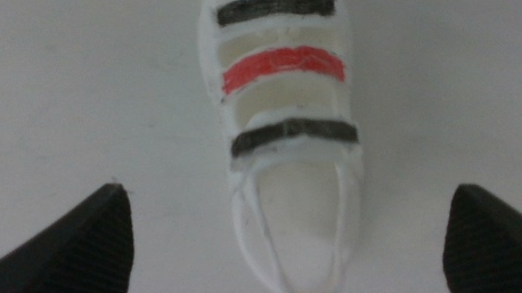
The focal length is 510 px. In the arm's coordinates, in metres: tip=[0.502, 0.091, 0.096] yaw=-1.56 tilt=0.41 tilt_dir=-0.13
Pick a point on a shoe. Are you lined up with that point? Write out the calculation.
Shoe: pixel (284, 123)
Spot straight below the gripper: (266, 190)
Offset right in the picture ≈ 0.005 m
Offset up in the picture ≈ 0.024 m
Picture right, in the arm's axes = (cos(yaw), sin(yaw)) = (cos(-1.56), sin(-1.56)) = (0.011, -1.000)
Picture up, in the arm's axes = (-sin(yaw), cos(yaw)) = (1.000, 0.011)
Move = offset right · picture right + offset up · picture up = 0.005 · (0.011, -1.000) + 0.024 · (1.000, 0.011) = (0.024, -0.005) m
Target = tip + move = (0.502, 0.091) + (0.024, -0.005) = (0.526, 0.086) m
Length of the move = √(0.024² + (-0.005)²) = 0.025 m
Lined up (within 0.02 m)? 0.025 ≥ 0.02, so no
